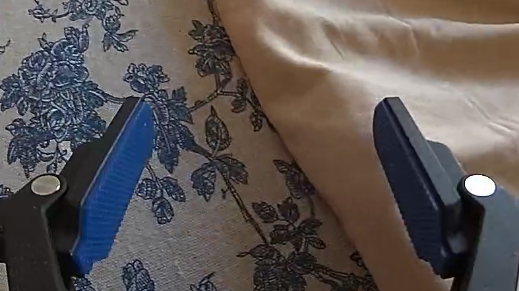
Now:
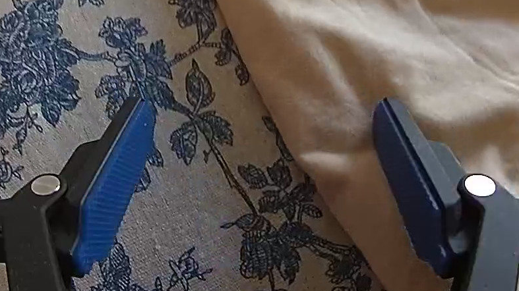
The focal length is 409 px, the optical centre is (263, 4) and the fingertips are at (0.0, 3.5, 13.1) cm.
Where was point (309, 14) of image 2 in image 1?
[319, 64]
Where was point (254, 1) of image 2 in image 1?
[268, 52]
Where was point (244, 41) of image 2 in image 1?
[259, 88]
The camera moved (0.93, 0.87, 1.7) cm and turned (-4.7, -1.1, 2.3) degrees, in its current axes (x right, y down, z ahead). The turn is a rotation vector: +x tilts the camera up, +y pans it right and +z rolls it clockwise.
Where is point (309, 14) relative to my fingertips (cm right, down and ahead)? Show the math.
Same point in image 1: (319, 64)
Lens distortion: small
Corrected for the turn = (319, 64) rotated by (4.7, 1.1, -2.3) degrees = (328, 28)
Parallax in x = 328 - 309 = 19 px
Pixels from centre = 328 - 263 = 65 px
Depth = (focal length * move right - pixels from centre * move ahead) / parallax = (409 * 0.93 - 65 * 1.7) / 19 = (380.37 - 110.5) / 19 = 269.87 / 19 = 14.2 cm
Right of the camera = (x - centre x) * depth / focal length = (309 - 263) * 14.2 / 409 = 1.6 cm
Down from the camera = (y - centre y) * depth / focal length = (14 - 4) * 14.2 / 409 = 0.3 cm
From the fingertips = (right, down, depth) - fingertips = (1.6, 0.3, 14.2) - (0.0, 3.5, 13.1) = (1.6, -3.2, 1.1) cm
Between the fingers? no
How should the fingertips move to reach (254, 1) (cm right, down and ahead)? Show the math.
Same point in image 1: (268, 52)
Lens distortion: small
Corrected for the turn = (268, 52) rotated by (4.7, 1.1, -2.3) degrees = (277, 18)
Parallax in x = 277 - 254 = 23 px
Pixels from centre = 277 - 263 = 14 px
Depth = (focal length * move right - pixels from centre * move ahead) / parallax = (409 * 0.93 - 14 * 1.7) / 23 = (380.37 - 23.8) / 23 = 356.57 / 23 = 15.5 cm
Right of the camera = (x - centre x) * depth / focal length = (254 - 263) * 15.5 / 409 = -0.3 cm
Down from the camera = (y - centre y) * depth / focal length = (1 - 4) * 15.5 / 409 = -0.1 cm
From the fingertips = (right, down, depth) - fingertips = (-0.3, -0.1, 15.5) - (0.0, 3.5, 13.1) = (-0.3, -3.6, 2.4) cm
Between the fingers? no
